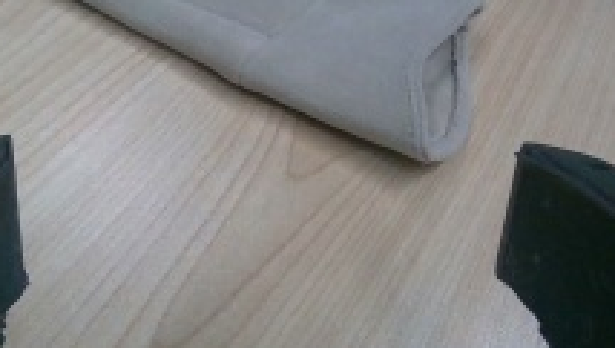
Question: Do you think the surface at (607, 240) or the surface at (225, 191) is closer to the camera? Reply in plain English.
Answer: It's the surface at (607, 240).

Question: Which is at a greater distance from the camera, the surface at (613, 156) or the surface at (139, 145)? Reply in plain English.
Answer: I think the surface at (613, 156).

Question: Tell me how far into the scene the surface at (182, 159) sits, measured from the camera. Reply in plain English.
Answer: It's about 6.4 inches away.

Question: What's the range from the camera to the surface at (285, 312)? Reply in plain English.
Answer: Maybe 5.5 inches.

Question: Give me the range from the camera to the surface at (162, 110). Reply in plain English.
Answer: Looks like 6.8 inches.

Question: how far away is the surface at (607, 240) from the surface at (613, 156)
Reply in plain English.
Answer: Roughly 4.9 inches.

